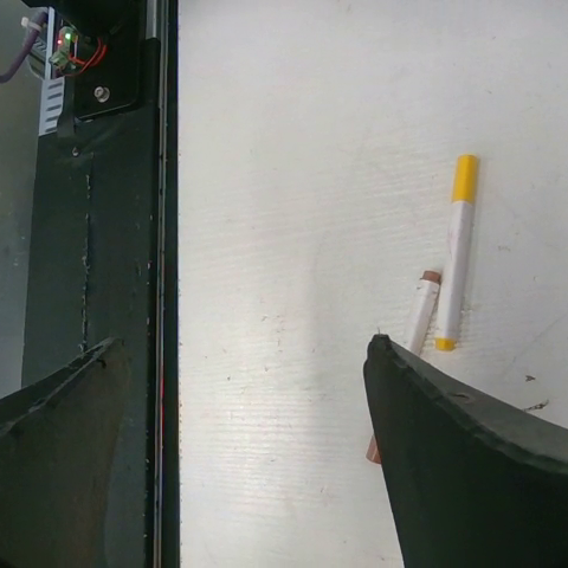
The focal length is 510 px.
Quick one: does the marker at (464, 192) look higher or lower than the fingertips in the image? higher
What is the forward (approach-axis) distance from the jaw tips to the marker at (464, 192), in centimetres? ~16 centimeters
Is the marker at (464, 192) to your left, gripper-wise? no
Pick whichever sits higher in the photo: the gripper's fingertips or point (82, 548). the gripper's fingertips
